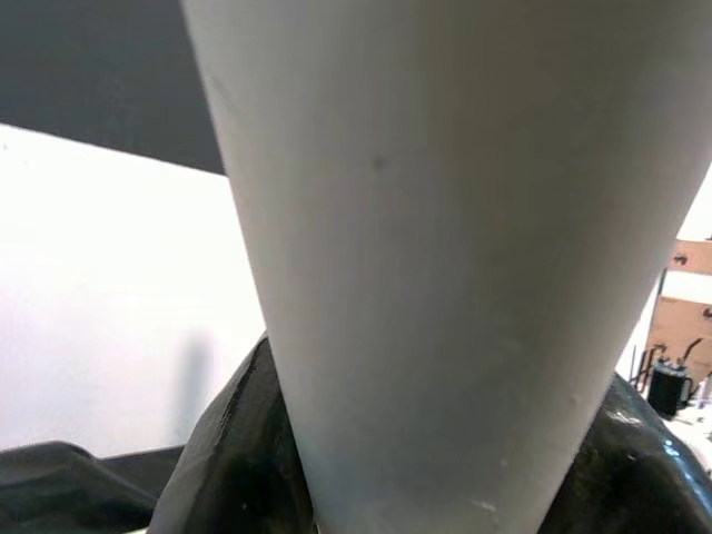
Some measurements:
Out of point (528, 56) and point (348, 483), closest to the camera is point (528, 56).
In the real scene, point (286, 199) and point (450, 175) are separated by 1.8 centimetres, point to point.
Taking depth into account, point (526, 195) and point (528, 56) are 1.2 centimetres apart.
Measured from the camera, point (450, 175) is 4.3 centimetres away.
Seen from the camera, point (286, 199) lies at a depth of 5.0 centimetres.
Seen from the camera, point (373, 260) lies at a depth of 4.8 centimetres.
